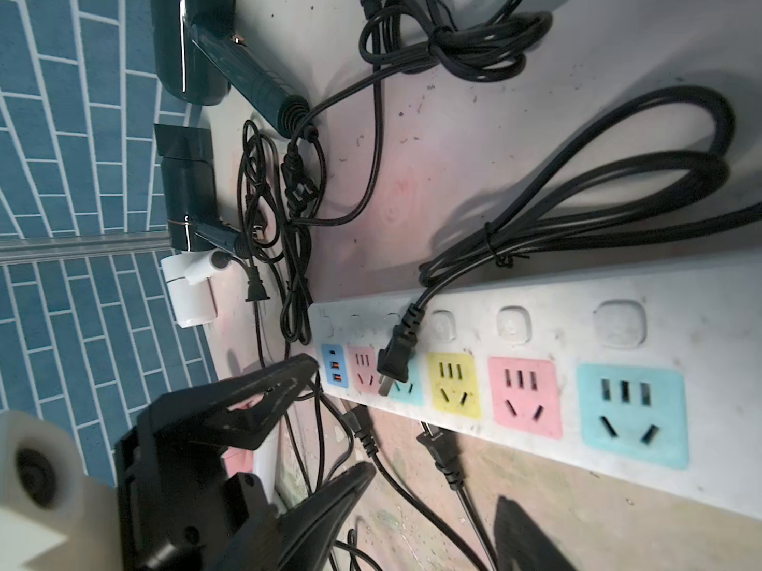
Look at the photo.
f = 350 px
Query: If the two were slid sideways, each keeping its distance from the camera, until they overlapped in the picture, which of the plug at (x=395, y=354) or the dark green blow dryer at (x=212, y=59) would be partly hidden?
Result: The dark green blow dryer
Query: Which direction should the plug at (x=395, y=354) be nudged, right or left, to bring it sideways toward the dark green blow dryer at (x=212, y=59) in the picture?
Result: Left
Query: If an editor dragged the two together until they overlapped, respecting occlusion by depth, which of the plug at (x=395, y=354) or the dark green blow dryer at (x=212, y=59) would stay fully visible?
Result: The plug
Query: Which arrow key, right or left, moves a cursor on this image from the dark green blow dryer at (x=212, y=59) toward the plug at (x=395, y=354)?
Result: Right
